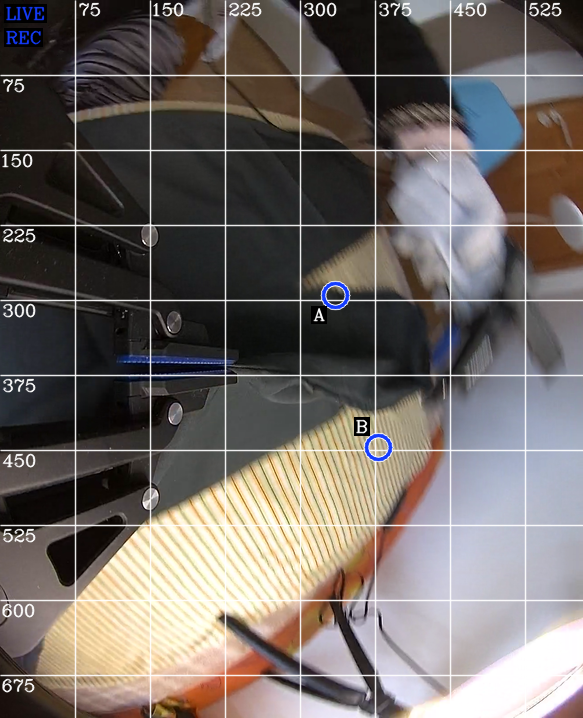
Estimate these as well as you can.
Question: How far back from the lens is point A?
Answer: 26.2 cm.

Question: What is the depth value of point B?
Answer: 29.5 cm.

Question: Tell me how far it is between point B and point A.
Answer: 17.3 cm.

